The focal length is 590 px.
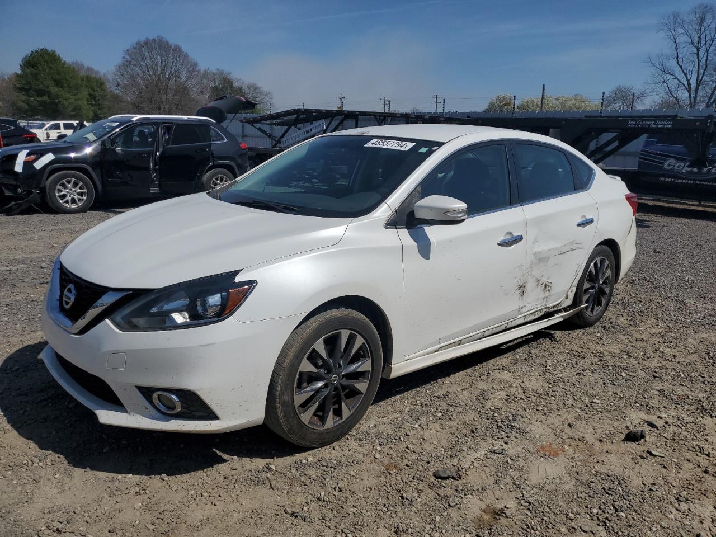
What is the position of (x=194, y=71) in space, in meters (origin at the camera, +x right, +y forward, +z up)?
(-18.95, 68.12, 22.77)

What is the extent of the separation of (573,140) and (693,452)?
417 inches

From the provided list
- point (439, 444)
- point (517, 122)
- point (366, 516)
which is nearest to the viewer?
point (366, 516)

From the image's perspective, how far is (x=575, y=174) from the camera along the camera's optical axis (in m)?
4.80

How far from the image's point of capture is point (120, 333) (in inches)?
105

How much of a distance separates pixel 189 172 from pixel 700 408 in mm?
9480

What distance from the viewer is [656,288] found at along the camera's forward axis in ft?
21.6

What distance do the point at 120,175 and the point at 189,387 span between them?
29.0ft

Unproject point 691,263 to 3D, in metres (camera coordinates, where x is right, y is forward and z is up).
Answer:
(4.49, 7.93, 0.06)

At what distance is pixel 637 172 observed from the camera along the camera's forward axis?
43.4 ft

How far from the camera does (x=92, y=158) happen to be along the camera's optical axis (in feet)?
33.4

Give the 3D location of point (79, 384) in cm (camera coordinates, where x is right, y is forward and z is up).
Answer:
(-141, 299, -59)

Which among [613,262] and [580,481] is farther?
[613,262]

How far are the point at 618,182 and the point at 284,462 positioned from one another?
3990 mm

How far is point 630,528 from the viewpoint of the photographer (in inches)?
103

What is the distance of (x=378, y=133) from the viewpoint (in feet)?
13.8

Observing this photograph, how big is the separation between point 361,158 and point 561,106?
4182 centimetres

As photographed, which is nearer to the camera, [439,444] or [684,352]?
[439,444]

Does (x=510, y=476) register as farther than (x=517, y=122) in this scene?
No

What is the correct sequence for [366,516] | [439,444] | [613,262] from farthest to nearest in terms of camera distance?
1. [613,262]
2. [439,444]
3. [366,516]

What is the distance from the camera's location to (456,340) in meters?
3.75

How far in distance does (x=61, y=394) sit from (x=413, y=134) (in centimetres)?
280

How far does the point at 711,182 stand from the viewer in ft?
39.4
